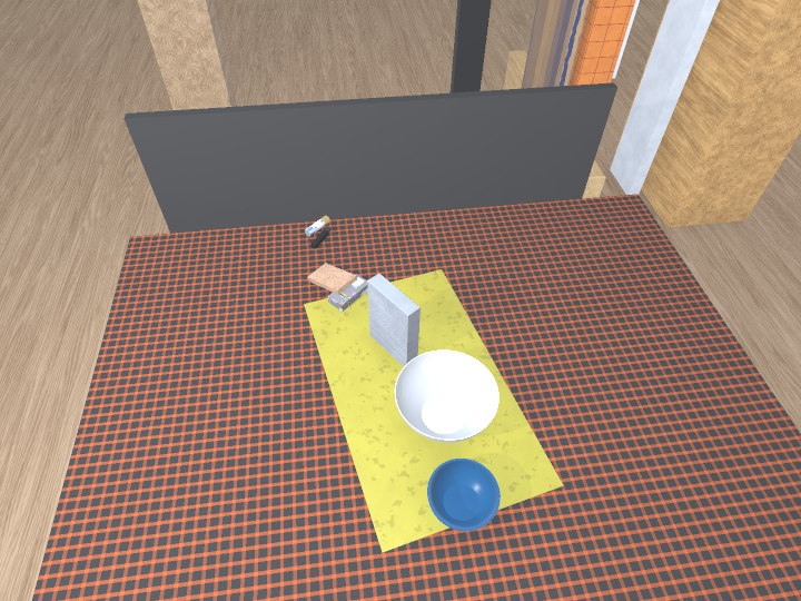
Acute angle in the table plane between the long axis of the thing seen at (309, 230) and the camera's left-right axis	51°
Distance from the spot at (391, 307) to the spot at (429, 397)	13.8 cm
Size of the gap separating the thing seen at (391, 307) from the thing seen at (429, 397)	2.1 cm
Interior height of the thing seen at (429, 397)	5.5 cm
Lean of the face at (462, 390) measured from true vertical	42°
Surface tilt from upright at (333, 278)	75°
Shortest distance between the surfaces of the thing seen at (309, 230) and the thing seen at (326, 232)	0.9 cm
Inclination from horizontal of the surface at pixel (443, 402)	0°
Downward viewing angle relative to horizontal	49°
